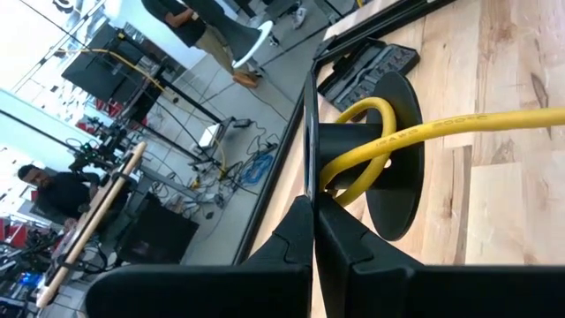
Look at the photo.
How far off is pixel (318, 176) from whoever took this picture in inches? Return JSON.
Answer: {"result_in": 3.9}
Depth check: is pixel (393, 92) in front of pixel (367, 74) from the camera's point of view? Return JSON.
Answer: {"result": true}
As seen in the photo, which lies farther from the camera: pixel (256, 144) or pixel (68, 110)? Return JSON.
Answer: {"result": "pixel (68, 110)"}
